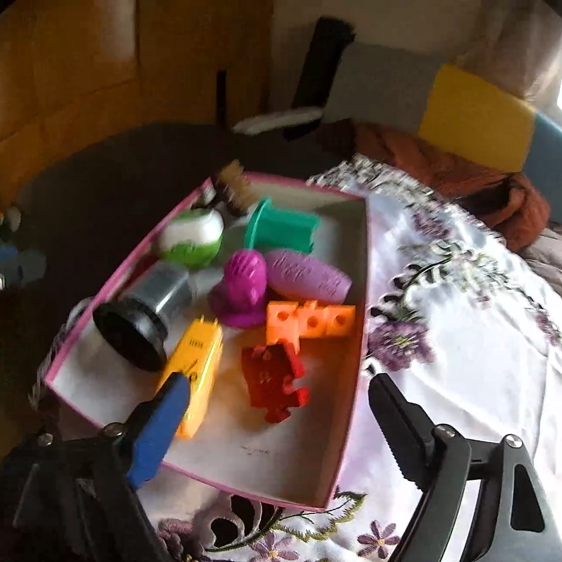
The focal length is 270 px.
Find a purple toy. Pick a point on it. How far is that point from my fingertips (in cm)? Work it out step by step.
Where the fingertips would meet: at (281, 376), depth ≈ 12.9 cm
Purple toy: at (244, 281), depth ≈ 17.5 cm
Ahead = object depth − fingertip depth = 17.5 − 12.9 = 4.6 cm
Right of the fingertips ≈ -2.4 cm
Down from the fingertips ≈ -5.0 cm
Distance = √(ahead² + right² + down²) = √(4.6² + (-2.4)² + (-5.0)²) = 7.2 cm
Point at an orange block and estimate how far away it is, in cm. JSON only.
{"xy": [309, 322], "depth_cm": 17.0}
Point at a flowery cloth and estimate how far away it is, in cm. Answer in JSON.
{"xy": [475, 346], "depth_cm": 19.5}
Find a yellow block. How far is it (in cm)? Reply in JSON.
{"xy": [194, 368], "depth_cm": 12.7}
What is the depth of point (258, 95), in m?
1.060
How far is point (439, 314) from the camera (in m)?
0.211
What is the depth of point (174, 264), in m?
0.176
